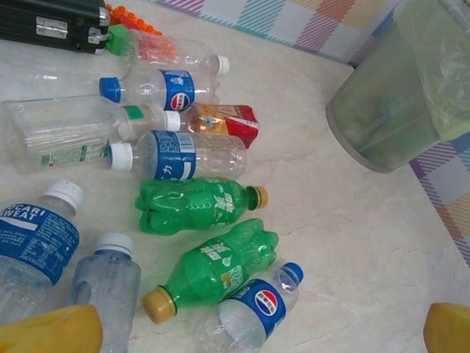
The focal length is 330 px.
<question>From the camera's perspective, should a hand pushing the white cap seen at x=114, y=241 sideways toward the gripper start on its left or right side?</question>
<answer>left</answer>
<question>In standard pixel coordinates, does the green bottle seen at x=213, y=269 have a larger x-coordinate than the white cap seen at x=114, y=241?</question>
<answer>yes</answer>
